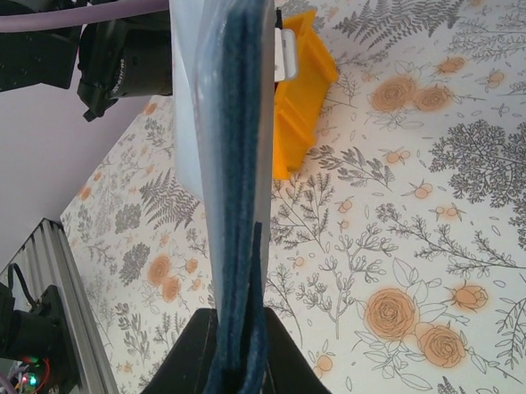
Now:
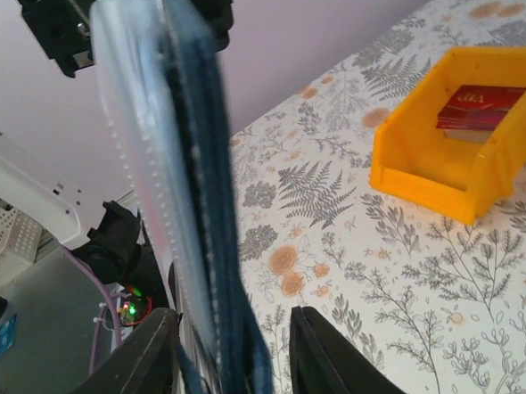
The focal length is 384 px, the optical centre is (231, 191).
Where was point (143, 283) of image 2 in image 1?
[35, 347]
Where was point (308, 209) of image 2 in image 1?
[169, 214]
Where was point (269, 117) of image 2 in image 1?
[122, 142]
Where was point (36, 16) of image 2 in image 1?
moved
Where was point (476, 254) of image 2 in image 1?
[302, 201]
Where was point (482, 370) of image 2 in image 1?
[325, 296]
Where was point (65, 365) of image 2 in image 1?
out of view
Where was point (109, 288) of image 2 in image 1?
[4, 370]
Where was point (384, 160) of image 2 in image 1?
hidden
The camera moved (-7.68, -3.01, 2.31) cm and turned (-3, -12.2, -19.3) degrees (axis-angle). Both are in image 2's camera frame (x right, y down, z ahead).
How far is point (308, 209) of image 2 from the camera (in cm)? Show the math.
Same point in image 1: (169, 214)
Lens distortion: small
Corrected for the turn = (169, 214) rotated by (3, 12.2, 19.3) degrees = (249, 186)
Shift in x = 249 - 308 = -59 px
Pixels from centre = 249 - 231 = 18 px
Depth = (focal length × move right - pixels from centre × move ahead) / shift = (384 × (-7.68) - 18 × 2.31) / (-59) = (-2949.12 - 41.58) / (-59) = -2990.7 / (-59) = 50.7 cm
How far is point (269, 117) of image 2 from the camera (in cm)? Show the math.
Same point in image 1: (122, 142)
Lens distortion: small
Corrected for the turn = (122, 142) rotated by (3, 12.2, 19.3) degrees = (229, 104)
Shift in x = 229 - 269 = -40 px
Pixels from centre = 229 - 231 = -2 px
Depth = (focal length × move right - pixels from centre × move ahead) / shift = (384 × (-7.68) - (-2) × 2.31) / (-40) = (-2949.12 - (-4.62)) / (-40) = -2944.5 / (-40) = 73.6 cm
